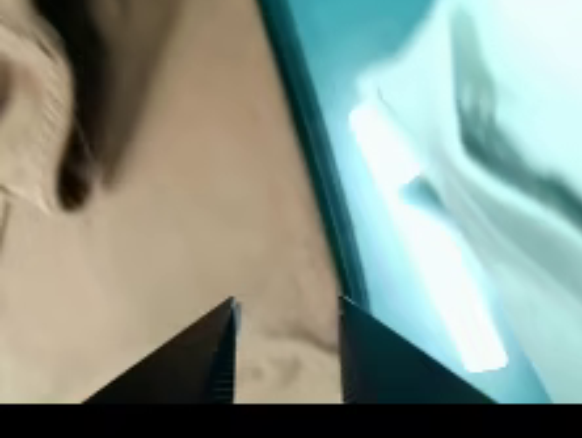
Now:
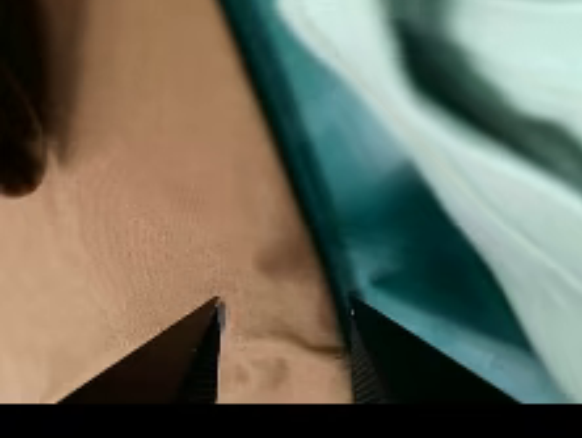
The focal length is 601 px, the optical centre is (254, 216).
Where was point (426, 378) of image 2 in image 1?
on the gripper
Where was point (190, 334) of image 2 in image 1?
on the gripper
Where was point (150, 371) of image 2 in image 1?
on the gripper
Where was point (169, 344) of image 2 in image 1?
on the gripper
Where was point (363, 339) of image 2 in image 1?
on the gripper
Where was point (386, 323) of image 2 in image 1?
on the gripper
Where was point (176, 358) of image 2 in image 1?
on the gripper
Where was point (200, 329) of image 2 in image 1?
on the gripper
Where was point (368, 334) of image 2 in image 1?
on the gripper
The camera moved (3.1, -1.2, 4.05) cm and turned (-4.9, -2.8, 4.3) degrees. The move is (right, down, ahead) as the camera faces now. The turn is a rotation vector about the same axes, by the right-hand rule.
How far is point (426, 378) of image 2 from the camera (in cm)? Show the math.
In image 1: it moves with the camera, so can't triangulate
Estimated depth ≈ 13.5 cm
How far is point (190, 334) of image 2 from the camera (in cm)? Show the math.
In image 1: it moves with the camera, so can't triangulate
Estimated depth ≈ 16.5 cm
